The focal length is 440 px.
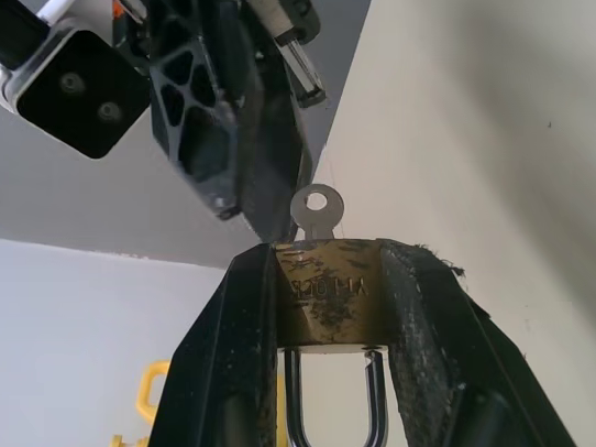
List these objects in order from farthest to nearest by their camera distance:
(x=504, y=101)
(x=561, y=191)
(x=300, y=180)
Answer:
1. (x=504, y=101)
2. (x=561, y=191)
3. (x=300, y=180)

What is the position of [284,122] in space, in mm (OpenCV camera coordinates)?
(-4, -25, 109)

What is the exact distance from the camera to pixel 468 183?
0.258m

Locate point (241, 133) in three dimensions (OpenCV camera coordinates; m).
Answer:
(-0.012, -0.018, 0.088)

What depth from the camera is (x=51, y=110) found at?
152 mm

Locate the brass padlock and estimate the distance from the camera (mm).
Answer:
(326, 303), 87 mm

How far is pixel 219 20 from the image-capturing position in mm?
97

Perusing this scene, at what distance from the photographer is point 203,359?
0.064 metres

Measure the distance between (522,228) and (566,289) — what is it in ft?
0.126

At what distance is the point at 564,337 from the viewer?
7.02 inches

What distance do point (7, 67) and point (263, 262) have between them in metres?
0.125

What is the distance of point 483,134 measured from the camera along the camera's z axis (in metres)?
0.250

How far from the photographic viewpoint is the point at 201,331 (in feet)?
0.235

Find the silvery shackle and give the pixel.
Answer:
(334, 434)

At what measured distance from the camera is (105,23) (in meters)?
0.150

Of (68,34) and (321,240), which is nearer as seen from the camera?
(321,240)

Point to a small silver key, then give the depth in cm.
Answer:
(317, 208), 10.9 cm

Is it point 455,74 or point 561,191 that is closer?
point 561,191

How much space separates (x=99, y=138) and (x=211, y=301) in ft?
0.384
